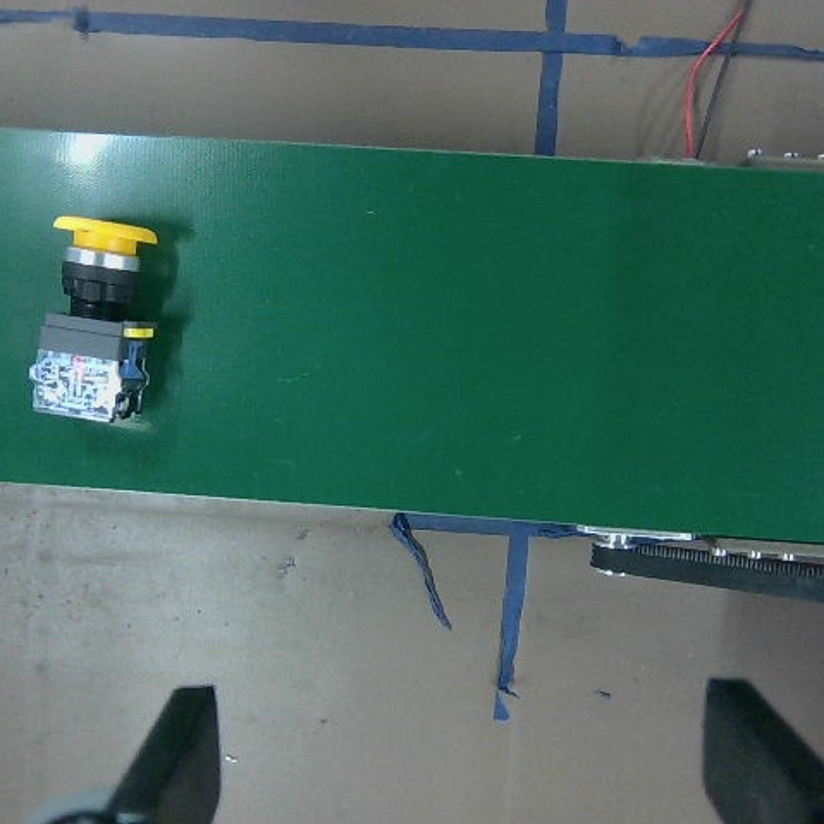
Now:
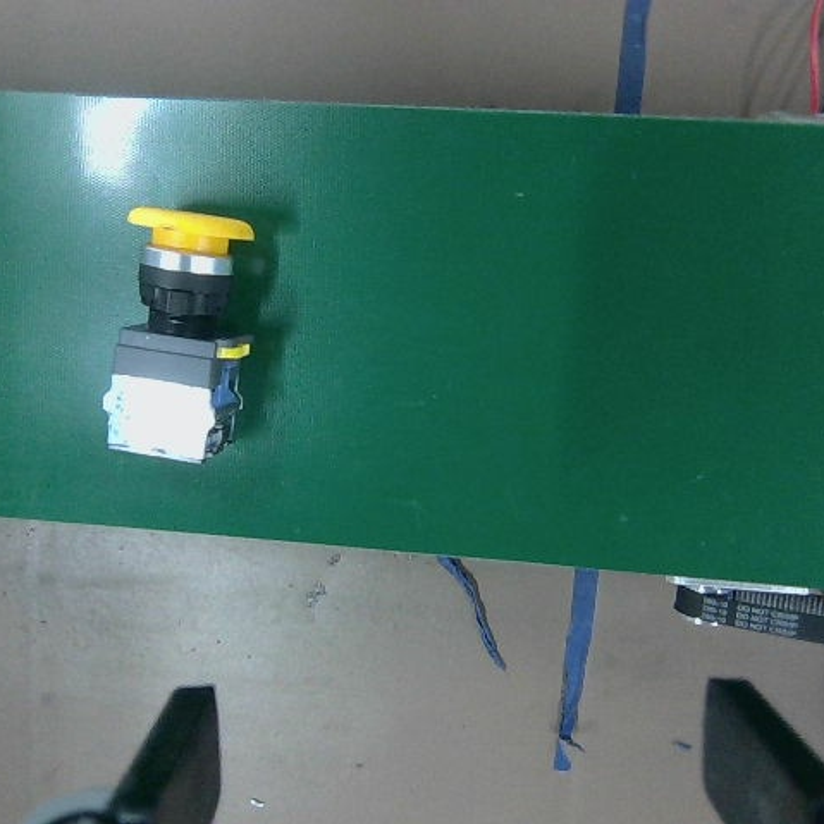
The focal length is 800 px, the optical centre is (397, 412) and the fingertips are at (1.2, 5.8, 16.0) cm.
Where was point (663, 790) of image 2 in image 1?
[588, 735]
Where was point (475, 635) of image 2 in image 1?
[425, 600]
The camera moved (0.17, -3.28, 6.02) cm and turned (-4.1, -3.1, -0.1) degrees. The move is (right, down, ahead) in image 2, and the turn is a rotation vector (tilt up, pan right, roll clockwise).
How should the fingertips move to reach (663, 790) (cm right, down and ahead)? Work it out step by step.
Match in image 1: (588, 735)
Lens distortion: small
With the camera's turn undone = (588, 735) rotated by (4.1, 3.1, 0.1) degrees = (628, 675)
Shift in y = 675 − 790 = -115 px
Pixels from centre = 675 − 412 = 263 px
Depth = (focal length × move down − pixels from centre × move ahead) ÷ shift = (800 × (-3.28) − 263 × 6.02) ÷ (-115) = (-2624 − 1583.26) ÷ (-115) = -4207.26 ÷ (-115) = 36.6 cm
Right of the camera = (x − centre x) × depth ÷ focal length = (663 − 397) × 36.6 ÷ 800 = 12.2 cm
Down from the camera = (y − centre y) × depth ÷ focal length = (790 − 412) × 36.6 ÷ 800 = 17.3 cm
Offset = (right, down, depth) − fingertips = (12.2, 17.3, 36.6) − (1.2, 5.8, 16.0) = (11.0, 11.5, 20.6) cm
Between the fingers? no
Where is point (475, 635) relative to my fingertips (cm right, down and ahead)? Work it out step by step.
Match in image 1: (425, 600)
Lens distortion: small
With the camera's turn undone = (425, 600) rotated by (4.1, 3.1, 0.1) degrees = (468, 541)
Shift in y = 541 − 635 = -94 px
Pixels from centre = 541 − 412 = 129 px
Depth = (focal length × move down − pixels from centre × move ahead) ÷ shift = (800 × (-3.28) − 129 × 6.02) ÷ (-94) = (-2624 − 776.58) ÷ (-94) = -3400.58 ÷ (-94) = 36.2 cm
Right of the camera = (x − centre x) × depth ÷ focal length = (475 − 397) × 36.2 ÷ 800 = 3.5 cm
Down from the camera = (y − centre y) × depth ÷ focal length = (635 − 412) × 36.2 ÷ 800 = 10.1 cm
Offset = (right, down, depth) − fingertips = (3.5, 10.1, 36.2) − (1.2, 5.8, 16.0) = (2.3, 4.3, 20.2) cm
Between the fingers? no
